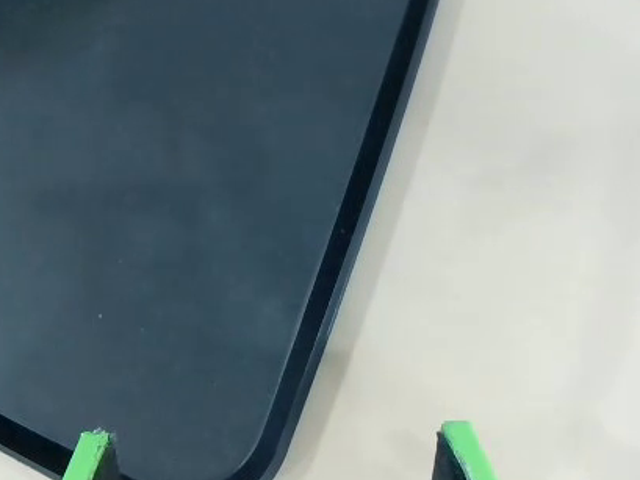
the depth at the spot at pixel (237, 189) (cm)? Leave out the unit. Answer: 25.9
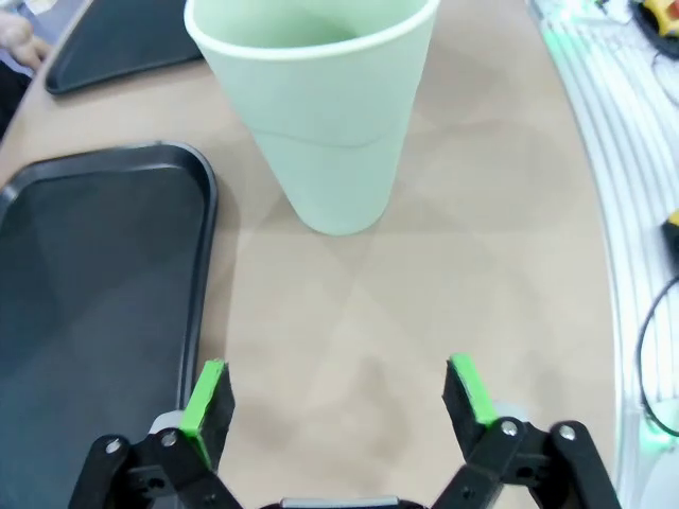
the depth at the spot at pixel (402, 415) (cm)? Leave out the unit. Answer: 20.7
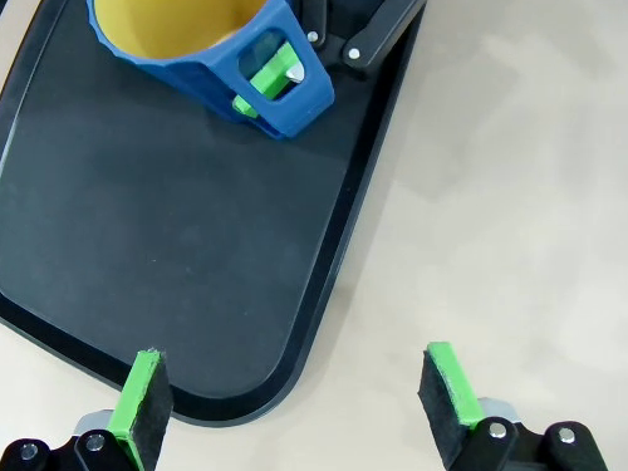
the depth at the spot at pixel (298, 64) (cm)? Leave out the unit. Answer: 17.9
